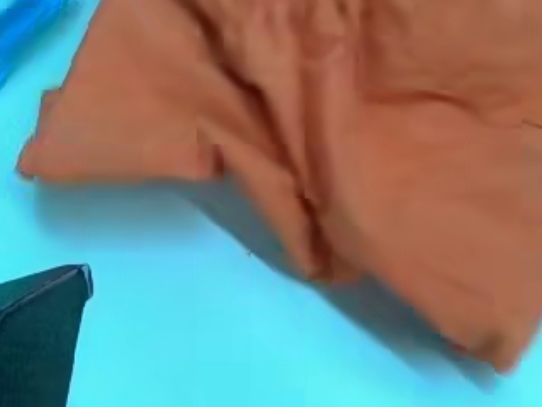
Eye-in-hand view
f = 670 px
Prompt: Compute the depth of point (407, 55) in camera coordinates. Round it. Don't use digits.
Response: twenty-one centimetres

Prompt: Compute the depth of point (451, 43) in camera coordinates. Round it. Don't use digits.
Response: twenty-one centimetres

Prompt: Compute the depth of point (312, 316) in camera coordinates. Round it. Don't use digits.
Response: nineteen centimetres

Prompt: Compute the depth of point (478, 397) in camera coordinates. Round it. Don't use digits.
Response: eighteen centimetres

